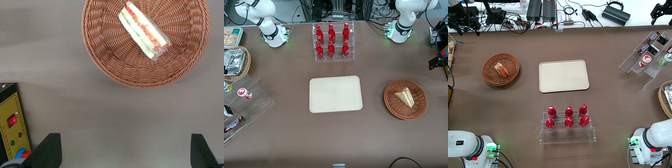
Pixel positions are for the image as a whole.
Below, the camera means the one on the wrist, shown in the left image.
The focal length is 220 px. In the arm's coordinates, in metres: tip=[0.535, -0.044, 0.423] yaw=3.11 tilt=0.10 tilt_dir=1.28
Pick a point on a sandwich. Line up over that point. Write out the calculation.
Sandwich: at (144, 30)
Spot straight below the gripper: (142, 43)
Error right in the picture: about 0.006 m
Error up in the picture: about 0.043 m
Picture right, in the arm's axes = (cos(yaw), sin(yaw)) = (cos(3.11), sin(3.11)) = (-1.000, 0.032)
Picture up, in the arm's axes = (-sin(yaw), cos(yaw)) = (-0.032, -1.000)
Move = error right * picture right + error up * picture up = 0.006 * (-1.000, 0.032) + 0.043 * (-0.032, -1.000) = (-0.007, -0.043) m
Target = tip + move = (0.535, -0.044) + (-0.007, -0.043) = (0.528, -0.087) m
Distance to move = sqrt((-0.007)^2 + (-0.043)^2) = 0.044 m
Lined up already (within 0.02 m)? 0.044 >= 0.02, so no
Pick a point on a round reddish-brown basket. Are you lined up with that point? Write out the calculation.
Round reddish-brown basket: at (92, 35)
Spot straight below the gripper: (142, 43)
Error right in the picture: about -0.118 m
Error up in the picture: about 0.027 m
Picture right, in the arm's axes = (cos(yaw), sin(yaw)) = (cos(3.11), sin(3.11)) = (-1.000, 0.032)
Picture up, in the arm's axes = (-sin(yaw), cos(yaw)) = (-0.032, -1.000)
Move = error right * picture right + error up * picture up = -0.118 * (-1.000, 0.032) + 0.027 * (-0.032, -1.000) = (0.117, -0.031) m
Target = tip + move = (0.535, -0.044) + (0.117, -0.031) = (0.652, -0.075) m
Distance to move = sqrt(0.117^2 + (-0.031)^2) = 0.121 m
Lined up (within 0.02 m)? 0.121 >= 0.02, so no
